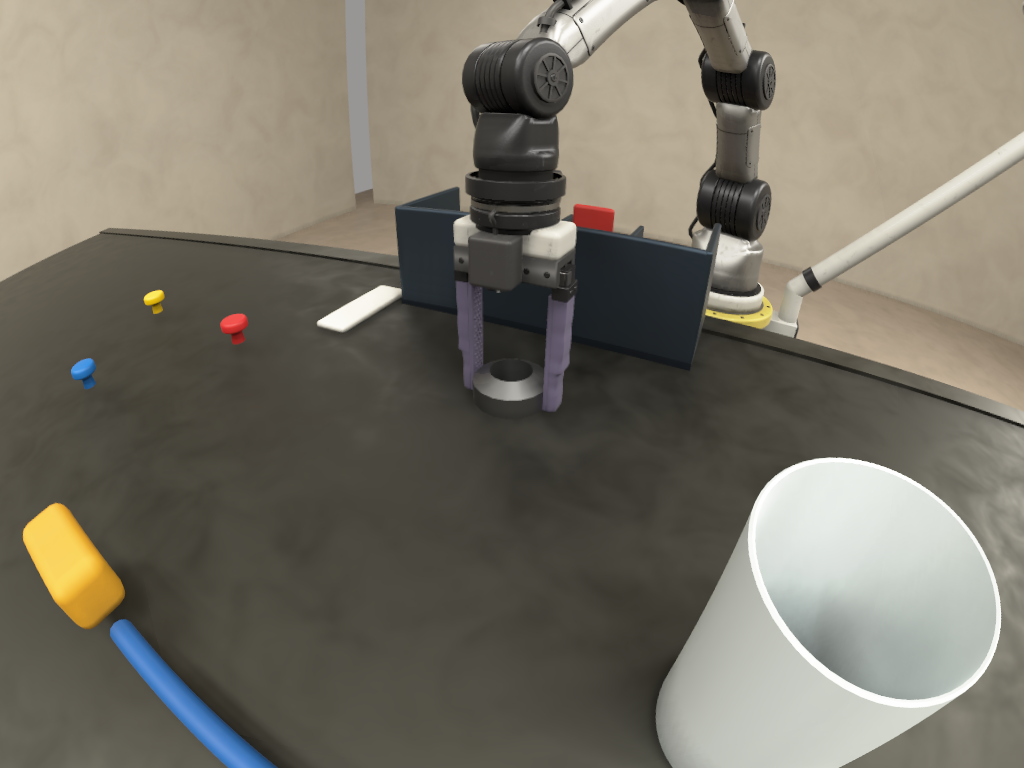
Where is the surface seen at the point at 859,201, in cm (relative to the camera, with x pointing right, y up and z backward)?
(277.0, 145.5, -305.3)

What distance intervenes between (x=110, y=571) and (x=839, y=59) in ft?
14.494

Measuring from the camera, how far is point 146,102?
2471 millimetres

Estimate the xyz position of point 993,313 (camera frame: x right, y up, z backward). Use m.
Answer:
(4.179, 0.612, -2.777)

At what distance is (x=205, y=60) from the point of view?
9.038 feet

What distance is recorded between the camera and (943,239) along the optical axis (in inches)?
110.10

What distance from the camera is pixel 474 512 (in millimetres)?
307

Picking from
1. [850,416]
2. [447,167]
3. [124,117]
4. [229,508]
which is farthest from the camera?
[447,167]

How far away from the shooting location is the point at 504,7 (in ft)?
11.428

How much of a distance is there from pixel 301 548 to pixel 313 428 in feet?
0.406

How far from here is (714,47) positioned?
43.3cm

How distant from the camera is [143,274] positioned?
73.6 cm

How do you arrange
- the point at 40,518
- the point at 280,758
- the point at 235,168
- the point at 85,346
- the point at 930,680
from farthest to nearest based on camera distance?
1. the point at 235,168
2. the point at 85,346
3. the point at 40,518
4. the point at 280,758
5. the point at 930,680

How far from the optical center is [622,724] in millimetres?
189

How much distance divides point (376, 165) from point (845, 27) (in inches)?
186.66

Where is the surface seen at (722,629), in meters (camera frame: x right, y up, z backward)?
(0.067, -0.078, -0.132)

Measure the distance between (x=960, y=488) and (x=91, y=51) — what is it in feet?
14.129

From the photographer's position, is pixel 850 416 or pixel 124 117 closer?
pixel 850 416

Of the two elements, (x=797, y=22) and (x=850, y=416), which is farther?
(x=797, y=22)

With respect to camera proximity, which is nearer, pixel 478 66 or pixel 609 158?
pixel 478 66

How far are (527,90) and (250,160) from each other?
436.9cm

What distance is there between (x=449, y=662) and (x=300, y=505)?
0.152m

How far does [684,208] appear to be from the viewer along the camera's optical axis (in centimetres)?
380.1
